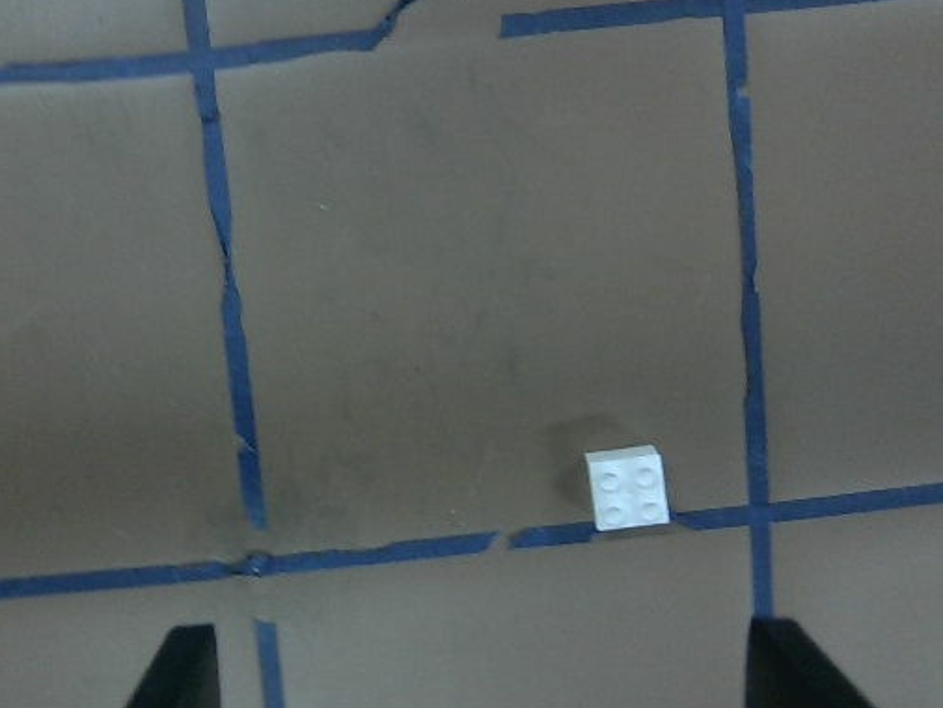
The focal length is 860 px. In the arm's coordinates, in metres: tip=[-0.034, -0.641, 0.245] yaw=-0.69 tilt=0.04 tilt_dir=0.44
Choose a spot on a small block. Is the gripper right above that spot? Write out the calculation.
Small block: at (632, 487)
Spot straight below the gripper: (434, 423)
Gap right in the image ≈ 0.087 m
Gap up in the image ≈ -0.027 m
Image right, in the arm's axes = (cos(yaw), sin(yaw)) = (cos(-0.69), sin(-0.69)) = (0.771, -0.637)
Image up, in the arm's axes = (-sin(yaw), cos(yaw)) = (0.637, 0.771)
Move = gap right × image right + gap up × image up = 0.087 × (0.771, -0.637) + (-0.027) × (0.637, 0.771) = (0.050, -0.076) m
New position = tip + move = (-0.034, -0.641) + (0.050, -0.076) = (0.016, -0.717) m
Distance to move = √(0.050² + (-0.076)²) = 0.091 m
Lined up (within 0.02 m)? 0.091 ≥ 0.02, so no
